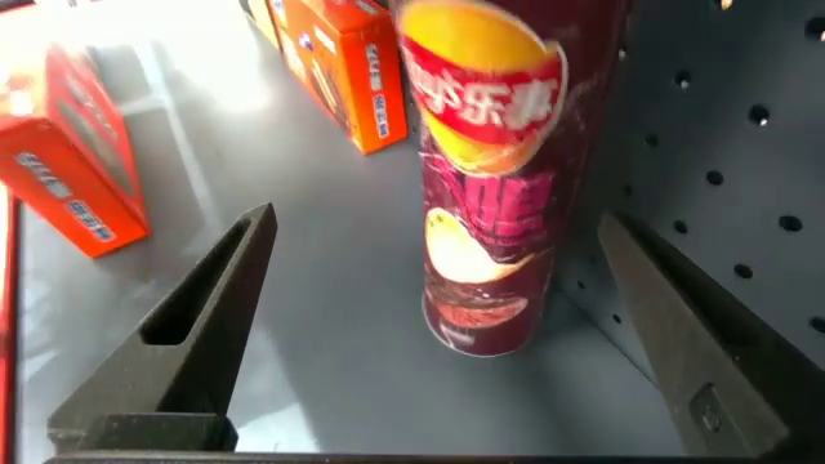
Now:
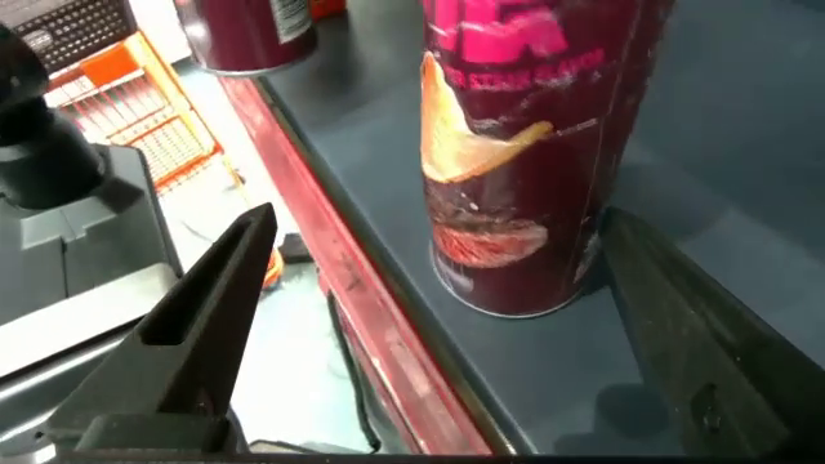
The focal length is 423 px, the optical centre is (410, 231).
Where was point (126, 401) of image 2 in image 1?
on the gripper
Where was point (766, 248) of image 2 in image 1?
out of view
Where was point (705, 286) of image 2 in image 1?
on the gripper
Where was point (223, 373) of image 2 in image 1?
on the gripper
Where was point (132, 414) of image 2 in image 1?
on the gripper
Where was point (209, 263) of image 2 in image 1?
on the gripper
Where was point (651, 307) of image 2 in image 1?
on the gripper
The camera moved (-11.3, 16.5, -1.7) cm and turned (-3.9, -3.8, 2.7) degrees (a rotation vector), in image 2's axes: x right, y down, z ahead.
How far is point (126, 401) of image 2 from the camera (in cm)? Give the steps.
Match in image 1: it moves with the camera, so can't triangulate
Depth by eye: about 6.5 cm
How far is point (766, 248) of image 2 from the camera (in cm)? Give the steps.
Match in image 1: out of view, so can't triangulate
Depth by eye: about 17.0 cm
